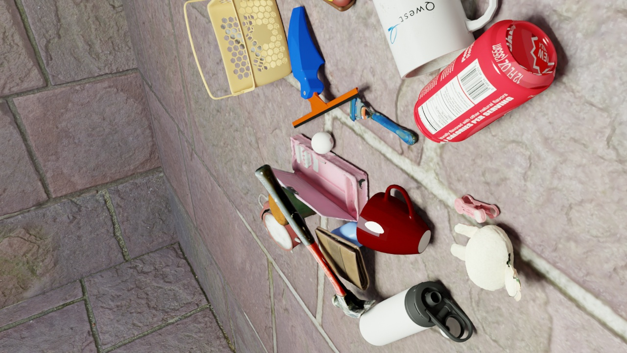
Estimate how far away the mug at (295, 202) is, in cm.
99.1
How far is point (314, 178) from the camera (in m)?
0.79
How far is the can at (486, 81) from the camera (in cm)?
45.2
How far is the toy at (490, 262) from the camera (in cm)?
53.0
